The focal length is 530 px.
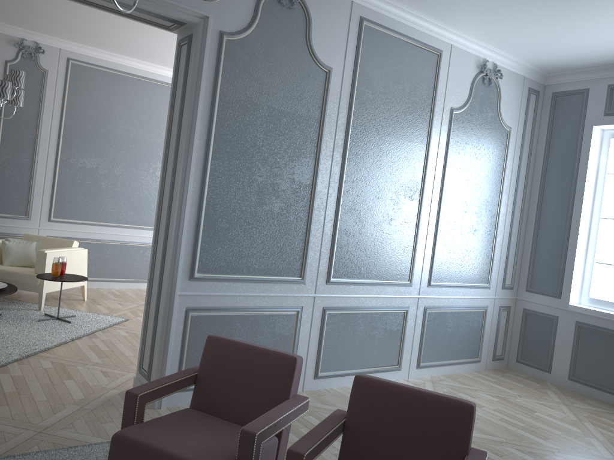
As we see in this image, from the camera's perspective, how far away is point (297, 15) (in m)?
3.32

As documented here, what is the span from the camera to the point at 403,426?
1.90m

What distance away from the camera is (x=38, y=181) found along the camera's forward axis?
585cm

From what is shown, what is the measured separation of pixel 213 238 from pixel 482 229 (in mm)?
2540

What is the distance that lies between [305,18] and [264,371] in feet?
7.37

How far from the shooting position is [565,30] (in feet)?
12.5

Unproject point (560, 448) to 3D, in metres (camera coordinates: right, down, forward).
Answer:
(1.52, 1.37, 3.19)

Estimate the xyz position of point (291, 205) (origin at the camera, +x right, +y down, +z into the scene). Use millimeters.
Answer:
(-99, -101, 3425)

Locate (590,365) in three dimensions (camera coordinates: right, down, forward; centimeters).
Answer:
(234, 119, 438)

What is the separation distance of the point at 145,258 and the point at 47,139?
1778mm

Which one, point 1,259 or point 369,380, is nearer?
point 369,380

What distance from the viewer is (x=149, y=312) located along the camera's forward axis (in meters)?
3.18

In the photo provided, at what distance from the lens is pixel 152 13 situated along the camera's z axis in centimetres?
289

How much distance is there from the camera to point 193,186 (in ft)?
9.94

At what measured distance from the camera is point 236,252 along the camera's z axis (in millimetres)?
3224

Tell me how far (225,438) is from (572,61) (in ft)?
13.6

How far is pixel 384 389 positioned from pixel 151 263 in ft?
5.77

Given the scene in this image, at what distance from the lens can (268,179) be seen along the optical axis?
3.31m

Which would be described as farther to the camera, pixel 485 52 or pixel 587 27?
pixel 485 52

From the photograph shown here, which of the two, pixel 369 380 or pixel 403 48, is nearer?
pixel 369 380

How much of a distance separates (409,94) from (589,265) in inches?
88.8

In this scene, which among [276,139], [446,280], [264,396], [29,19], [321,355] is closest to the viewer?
[264,396]

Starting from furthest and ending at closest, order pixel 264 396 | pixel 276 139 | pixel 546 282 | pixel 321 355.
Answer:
pixel 546 282
pixel 321 355
pixel 276 139
pixel 264 396
